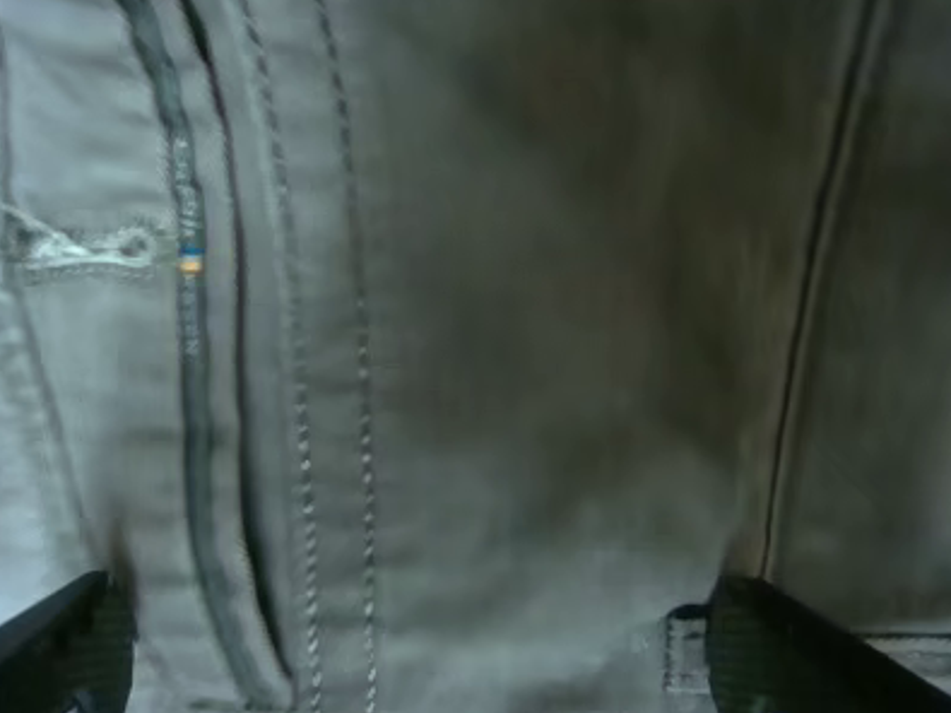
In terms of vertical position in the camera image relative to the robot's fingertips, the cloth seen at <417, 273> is further up.
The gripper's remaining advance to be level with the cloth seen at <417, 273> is 0.4 in.
